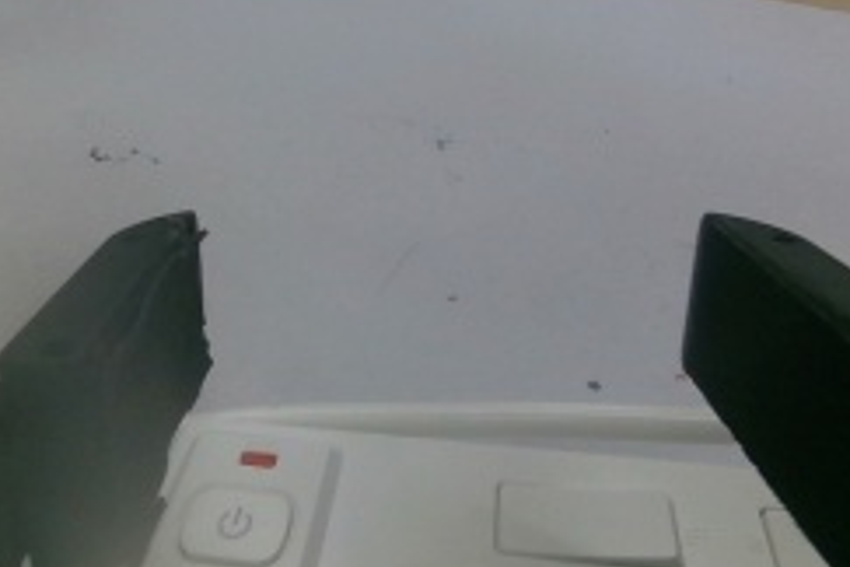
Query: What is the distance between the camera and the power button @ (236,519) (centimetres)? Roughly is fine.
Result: 13 cm
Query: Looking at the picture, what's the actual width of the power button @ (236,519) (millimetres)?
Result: 12 mm
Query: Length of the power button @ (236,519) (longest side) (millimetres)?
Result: 18 mm
